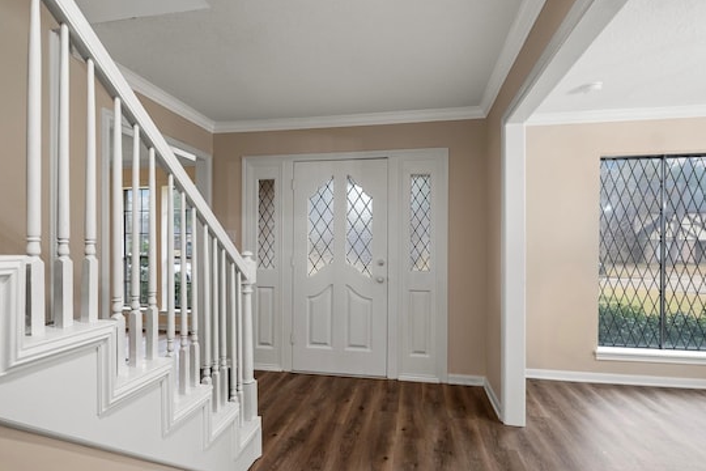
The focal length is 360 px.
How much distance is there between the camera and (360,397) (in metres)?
2.91

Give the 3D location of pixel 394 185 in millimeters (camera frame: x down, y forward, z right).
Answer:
(-459, 3391, 380)

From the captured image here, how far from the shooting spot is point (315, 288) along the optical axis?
138 inches

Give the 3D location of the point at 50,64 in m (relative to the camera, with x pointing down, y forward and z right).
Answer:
(-0.73, 1.60, -1.31)

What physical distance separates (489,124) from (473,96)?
28cm

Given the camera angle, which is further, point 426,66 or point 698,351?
point 698,351

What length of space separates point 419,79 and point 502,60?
574mm

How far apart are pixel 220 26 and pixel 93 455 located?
2.09m

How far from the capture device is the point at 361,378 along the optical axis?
3347 mm

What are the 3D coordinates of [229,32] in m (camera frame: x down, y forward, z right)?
(-1.16, 2.13, -0.71)

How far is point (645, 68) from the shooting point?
2500mm

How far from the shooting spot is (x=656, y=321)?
10.7ft

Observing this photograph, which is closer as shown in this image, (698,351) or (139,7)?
(139,7)

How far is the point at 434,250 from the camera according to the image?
3.28 m

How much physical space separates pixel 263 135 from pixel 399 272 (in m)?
1.90

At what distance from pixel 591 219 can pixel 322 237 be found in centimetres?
245

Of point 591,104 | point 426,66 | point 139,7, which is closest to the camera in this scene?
point 139,7

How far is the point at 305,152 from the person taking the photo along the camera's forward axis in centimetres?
356

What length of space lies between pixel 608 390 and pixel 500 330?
4.27 ft

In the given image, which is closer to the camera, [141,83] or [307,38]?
[307,38]

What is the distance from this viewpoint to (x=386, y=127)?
3419mm

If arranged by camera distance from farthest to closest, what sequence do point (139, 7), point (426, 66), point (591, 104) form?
point (591, 104)
point (426, 66)
point (139, 7)

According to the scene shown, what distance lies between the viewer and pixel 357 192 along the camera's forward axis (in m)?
3.48
